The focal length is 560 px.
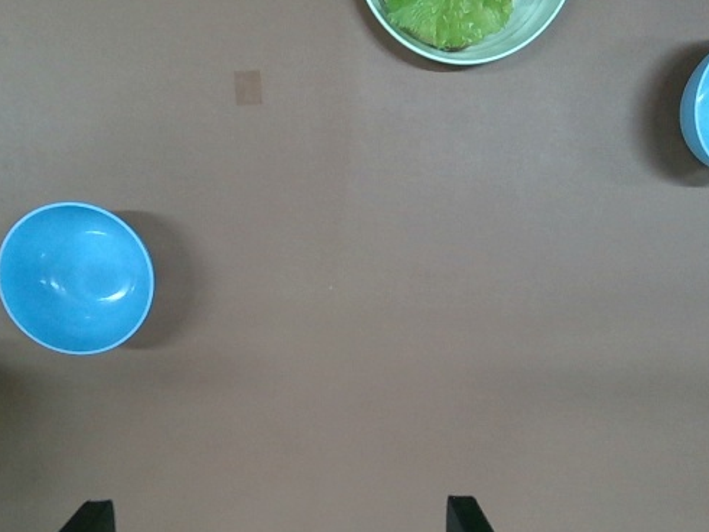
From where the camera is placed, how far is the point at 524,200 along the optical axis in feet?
1.82

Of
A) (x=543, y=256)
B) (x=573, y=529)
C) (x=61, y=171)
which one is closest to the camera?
(x=61, y=171)

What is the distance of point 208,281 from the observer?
0.54 metres

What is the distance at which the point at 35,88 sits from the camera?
494 mm

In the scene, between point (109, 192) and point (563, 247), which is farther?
point (563, 247)

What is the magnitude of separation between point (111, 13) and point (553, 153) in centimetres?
42.5

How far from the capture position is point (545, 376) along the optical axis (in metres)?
0.58

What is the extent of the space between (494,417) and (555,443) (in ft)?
0.24

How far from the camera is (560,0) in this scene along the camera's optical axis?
508 mm

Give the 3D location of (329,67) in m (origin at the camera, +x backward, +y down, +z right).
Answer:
(-0.518, -0.180, -0.023)

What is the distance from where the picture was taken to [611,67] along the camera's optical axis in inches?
21.49

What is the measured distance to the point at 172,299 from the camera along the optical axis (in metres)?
0.53

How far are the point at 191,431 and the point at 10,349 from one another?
0.20 m

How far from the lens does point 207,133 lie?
0.52 meters

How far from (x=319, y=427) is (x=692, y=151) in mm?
440

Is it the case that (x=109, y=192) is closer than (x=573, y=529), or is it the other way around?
(x=109, y=192)

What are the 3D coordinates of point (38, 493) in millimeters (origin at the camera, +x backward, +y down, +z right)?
(-546, 236, -329)

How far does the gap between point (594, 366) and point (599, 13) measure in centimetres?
33.9

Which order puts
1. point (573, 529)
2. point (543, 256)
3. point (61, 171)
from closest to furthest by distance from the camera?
1. point (61, 171)
2. point (543, 256)
3. point (573, 529)

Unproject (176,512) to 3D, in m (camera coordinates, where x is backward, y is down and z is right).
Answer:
(-0.564, 0.260, -0.187)

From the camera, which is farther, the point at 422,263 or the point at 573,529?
the point at 573,529

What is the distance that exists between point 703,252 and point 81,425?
0.65 meters

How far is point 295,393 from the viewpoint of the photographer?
1.834 ft
